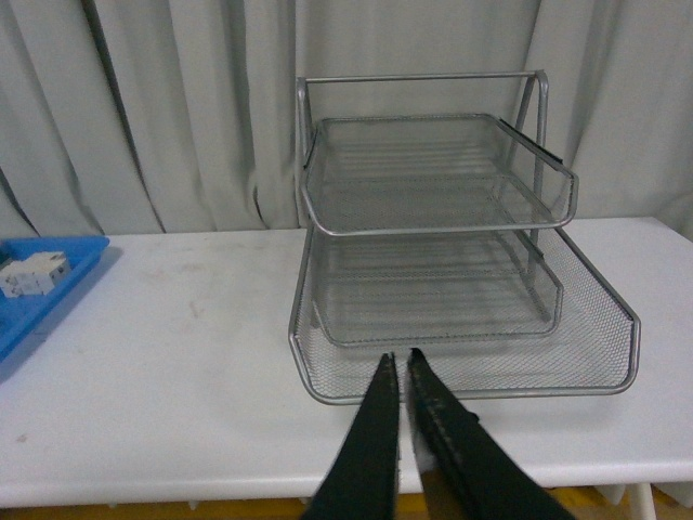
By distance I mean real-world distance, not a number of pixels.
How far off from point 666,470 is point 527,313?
20.6cm

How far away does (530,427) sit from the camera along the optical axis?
0.383 m

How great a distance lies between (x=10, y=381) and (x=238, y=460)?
28.6cm

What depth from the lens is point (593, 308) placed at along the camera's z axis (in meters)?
0.377

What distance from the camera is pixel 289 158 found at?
663mm

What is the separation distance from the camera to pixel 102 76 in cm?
59.1

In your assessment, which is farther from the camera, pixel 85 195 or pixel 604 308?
pixel 85 195

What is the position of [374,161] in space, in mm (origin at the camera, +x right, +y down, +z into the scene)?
(42, -161, 673)

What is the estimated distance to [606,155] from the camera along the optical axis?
0.659m

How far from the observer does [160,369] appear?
1.538ft

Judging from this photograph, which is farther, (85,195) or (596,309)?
(85,195)

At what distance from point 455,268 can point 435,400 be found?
546mm

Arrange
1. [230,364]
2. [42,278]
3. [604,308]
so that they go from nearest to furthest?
[604,308] → [230,364] → [42,278]

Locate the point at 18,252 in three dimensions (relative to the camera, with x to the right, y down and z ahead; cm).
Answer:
(-52.9, -2.0, 68.8)

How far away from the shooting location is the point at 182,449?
383mm

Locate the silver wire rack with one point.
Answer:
(432, 248)

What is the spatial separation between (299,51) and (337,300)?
0.340m

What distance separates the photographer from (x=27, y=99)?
1.966ft
